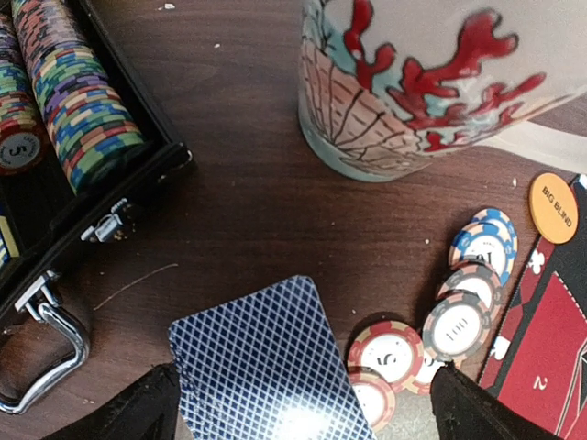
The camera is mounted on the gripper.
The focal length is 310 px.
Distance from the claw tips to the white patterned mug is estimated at 3.7 in.
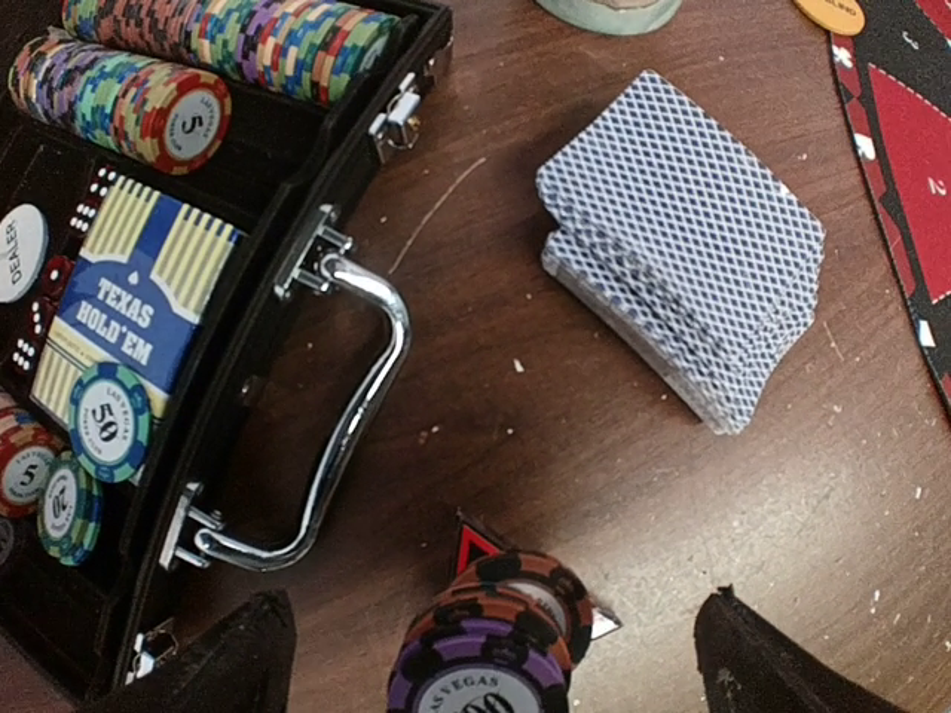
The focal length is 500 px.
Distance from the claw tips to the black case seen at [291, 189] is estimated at 4.9 in.
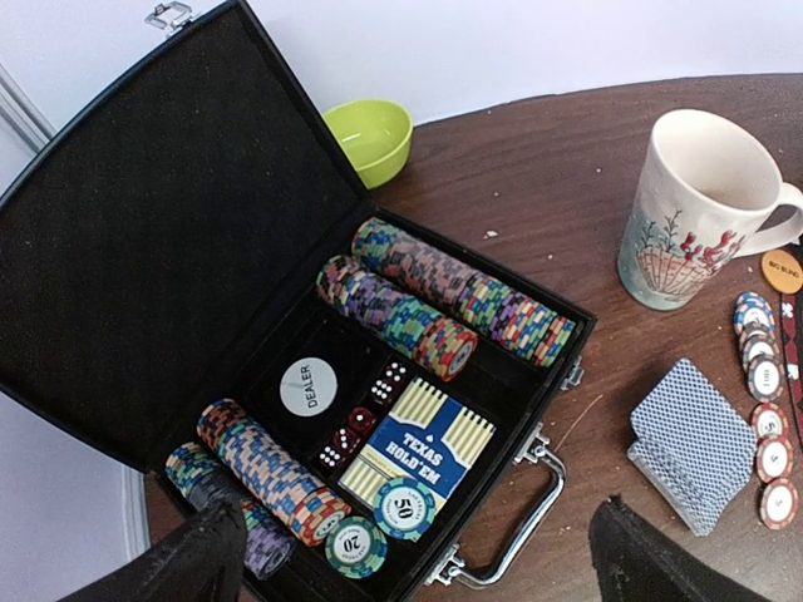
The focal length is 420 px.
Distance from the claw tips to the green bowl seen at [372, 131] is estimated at 16.1 in.
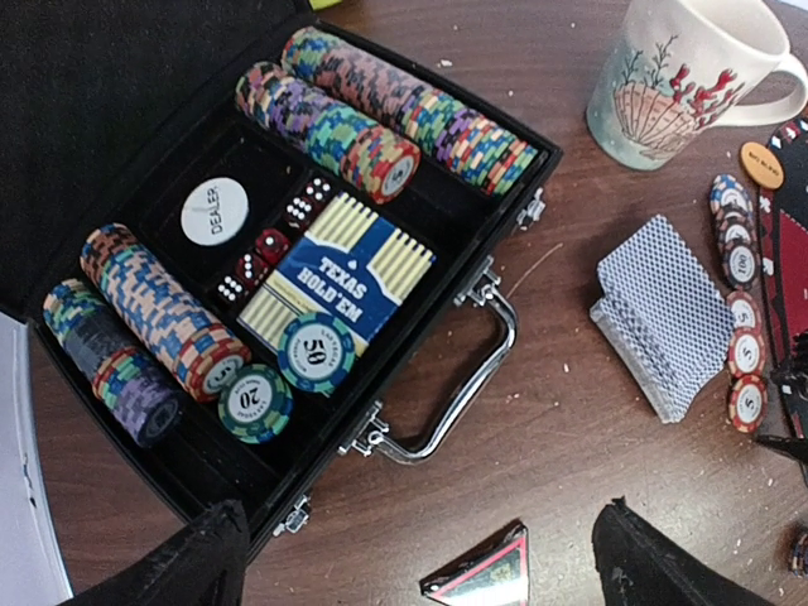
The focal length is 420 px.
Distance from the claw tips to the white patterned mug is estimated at 9.4 in.
